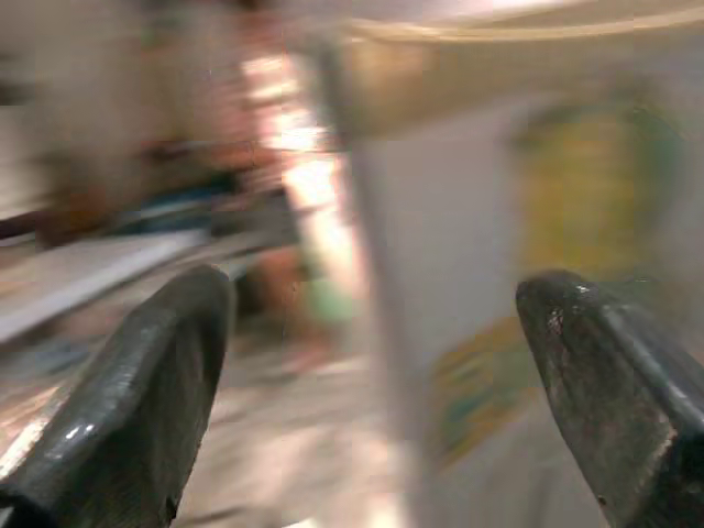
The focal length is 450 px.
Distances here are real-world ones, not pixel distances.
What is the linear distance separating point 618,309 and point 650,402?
1.5cm

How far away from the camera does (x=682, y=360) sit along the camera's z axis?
0.199ft

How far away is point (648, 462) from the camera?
61 millimetres

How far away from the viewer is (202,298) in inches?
3.19

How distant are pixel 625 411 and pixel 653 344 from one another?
1.1 cm

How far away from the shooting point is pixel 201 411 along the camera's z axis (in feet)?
0.26

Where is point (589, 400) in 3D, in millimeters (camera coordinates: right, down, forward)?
(40, 24, 74)

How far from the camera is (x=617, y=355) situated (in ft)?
0.22

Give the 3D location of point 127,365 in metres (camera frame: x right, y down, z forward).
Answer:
(-0.031, 0.015, 0.061)

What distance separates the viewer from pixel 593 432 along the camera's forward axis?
0.07m

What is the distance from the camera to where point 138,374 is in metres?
0.06

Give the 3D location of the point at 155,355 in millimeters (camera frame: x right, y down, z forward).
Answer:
(-28, 14, 64)

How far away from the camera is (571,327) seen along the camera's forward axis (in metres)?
0.08

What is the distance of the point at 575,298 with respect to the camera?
75mm

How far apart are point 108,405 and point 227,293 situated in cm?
3.8

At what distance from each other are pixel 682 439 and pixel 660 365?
10mm
